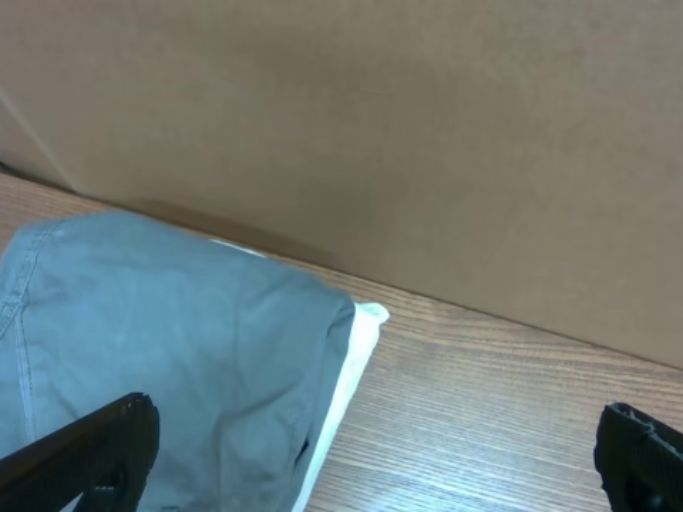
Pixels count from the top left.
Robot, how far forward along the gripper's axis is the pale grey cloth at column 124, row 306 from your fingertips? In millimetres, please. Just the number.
193
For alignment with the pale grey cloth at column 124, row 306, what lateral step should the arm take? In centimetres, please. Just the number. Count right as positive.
-17.3
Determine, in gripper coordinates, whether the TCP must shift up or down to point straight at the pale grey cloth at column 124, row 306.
down
